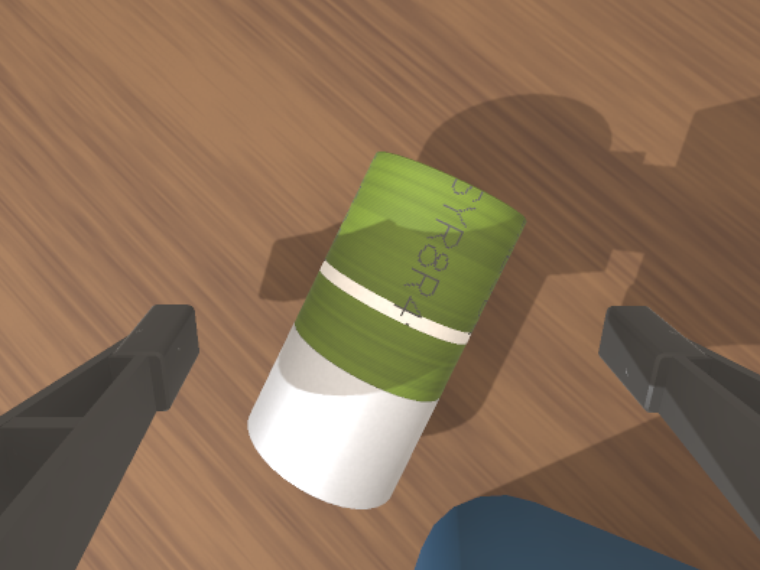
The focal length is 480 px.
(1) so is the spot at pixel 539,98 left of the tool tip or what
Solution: No
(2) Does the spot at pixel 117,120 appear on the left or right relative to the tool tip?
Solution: left
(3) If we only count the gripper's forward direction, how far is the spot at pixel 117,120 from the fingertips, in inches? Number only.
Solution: 1.7
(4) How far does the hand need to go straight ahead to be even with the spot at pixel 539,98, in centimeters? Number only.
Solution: 2.5
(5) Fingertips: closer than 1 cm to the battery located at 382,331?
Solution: No
